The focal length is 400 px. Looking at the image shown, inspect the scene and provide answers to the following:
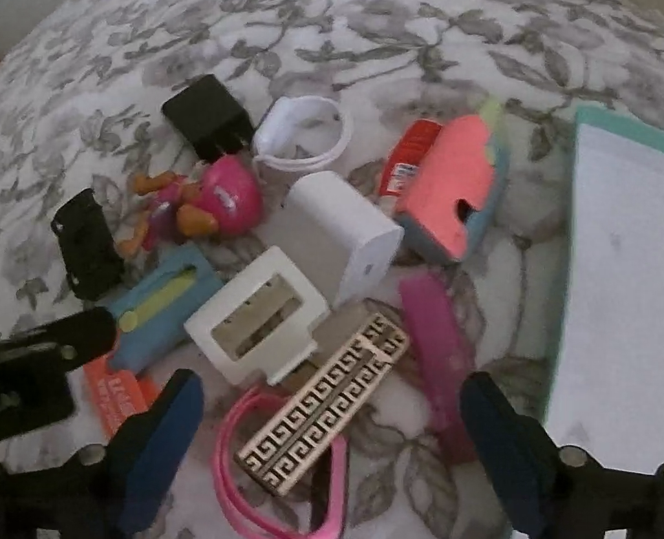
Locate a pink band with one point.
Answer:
(336, 501)

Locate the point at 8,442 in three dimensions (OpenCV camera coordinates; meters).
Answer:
(-0.197, 0.106, 0.164)

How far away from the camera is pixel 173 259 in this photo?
0.583 feet

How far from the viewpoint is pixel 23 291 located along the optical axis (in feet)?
0.691

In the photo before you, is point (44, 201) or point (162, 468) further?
point (44, 201)

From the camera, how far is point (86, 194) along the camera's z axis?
201 millimetres

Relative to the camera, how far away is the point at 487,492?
130 millimetres

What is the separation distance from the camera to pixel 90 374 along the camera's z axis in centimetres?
15.6

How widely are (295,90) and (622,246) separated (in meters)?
0.214

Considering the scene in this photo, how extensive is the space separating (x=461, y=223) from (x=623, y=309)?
0.089 meters

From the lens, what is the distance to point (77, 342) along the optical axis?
0.115 metres

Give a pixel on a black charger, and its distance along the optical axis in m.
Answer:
(208, 116), 0.206 m

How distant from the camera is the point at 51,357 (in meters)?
0.085

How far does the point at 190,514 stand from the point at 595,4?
492 millimetres

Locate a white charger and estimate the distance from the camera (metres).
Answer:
[347,232], 0.143 metres

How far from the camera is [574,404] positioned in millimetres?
135

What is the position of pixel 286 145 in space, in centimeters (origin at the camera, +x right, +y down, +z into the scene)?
(-2.6, -7.1, 21.9)

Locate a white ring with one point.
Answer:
(302, 135)

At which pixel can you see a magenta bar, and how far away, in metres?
(438,348), 0.152 metres

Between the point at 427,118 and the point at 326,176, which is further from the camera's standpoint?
the point at 427,118

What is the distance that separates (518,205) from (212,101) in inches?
7.04

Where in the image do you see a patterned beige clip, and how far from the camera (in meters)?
(328,406), 0.129 meters

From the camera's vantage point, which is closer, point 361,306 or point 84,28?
point 361,306
